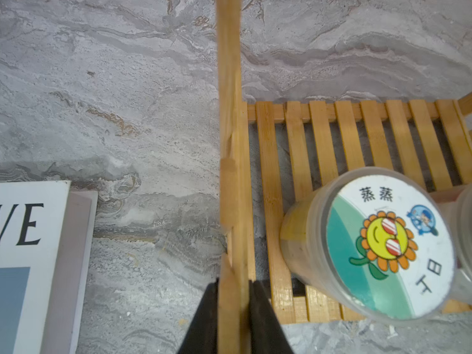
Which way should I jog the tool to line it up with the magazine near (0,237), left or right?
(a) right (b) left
(b)
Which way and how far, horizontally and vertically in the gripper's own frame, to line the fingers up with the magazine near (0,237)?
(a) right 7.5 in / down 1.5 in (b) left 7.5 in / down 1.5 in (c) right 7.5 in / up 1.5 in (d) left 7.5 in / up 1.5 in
(b)
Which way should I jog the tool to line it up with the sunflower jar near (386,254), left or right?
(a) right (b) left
(a)
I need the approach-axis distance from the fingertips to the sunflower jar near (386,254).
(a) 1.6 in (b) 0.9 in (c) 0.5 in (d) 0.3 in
(b)
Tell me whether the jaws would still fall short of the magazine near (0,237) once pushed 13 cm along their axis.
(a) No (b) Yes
(a)
